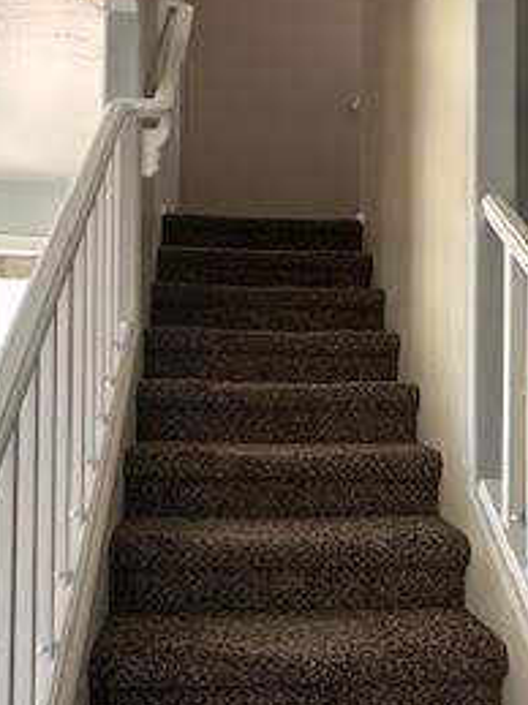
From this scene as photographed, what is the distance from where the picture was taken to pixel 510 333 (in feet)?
6.42

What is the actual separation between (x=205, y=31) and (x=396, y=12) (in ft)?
6.75

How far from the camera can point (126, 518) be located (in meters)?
2.26

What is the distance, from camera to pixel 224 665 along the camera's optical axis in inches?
69.0

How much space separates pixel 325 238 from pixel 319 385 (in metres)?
1.23

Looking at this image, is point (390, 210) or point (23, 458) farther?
point (390, 210)

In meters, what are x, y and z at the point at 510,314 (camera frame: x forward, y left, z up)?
(1.95, -0.59, 0.09)

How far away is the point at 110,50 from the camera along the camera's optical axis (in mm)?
2465

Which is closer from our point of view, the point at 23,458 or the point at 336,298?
the point at 23,458

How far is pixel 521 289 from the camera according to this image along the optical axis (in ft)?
6.45

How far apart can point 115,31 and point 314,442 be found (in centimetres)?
138

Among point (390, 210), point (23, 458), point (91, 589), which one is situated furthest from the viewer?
point (390, 210)

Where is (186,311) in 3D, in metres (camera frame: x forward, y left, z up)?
(3.17, 0.29, 0.15)

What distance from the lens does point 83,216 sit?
1.75 m

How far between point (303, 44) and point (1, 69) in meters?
2.22

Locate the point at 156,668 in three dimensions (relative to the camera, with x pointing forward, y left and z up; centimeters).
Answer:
(174, 23, -67)

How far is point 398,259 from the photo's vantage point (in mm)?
2973

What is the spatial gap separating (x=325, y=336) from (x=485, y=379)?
3.20 ft

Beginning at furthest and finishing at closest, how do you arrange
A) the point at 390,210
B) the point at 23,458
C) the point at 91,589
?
the point at 390,210, the point at 91,589, the point at 23,458

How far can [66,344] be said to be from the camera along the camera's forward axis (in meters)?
1.70

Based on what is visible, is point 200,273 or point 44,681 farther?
point 200,273

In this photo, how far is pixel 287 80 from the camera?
190 inches

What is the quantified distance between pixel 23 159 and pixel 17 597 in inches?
134
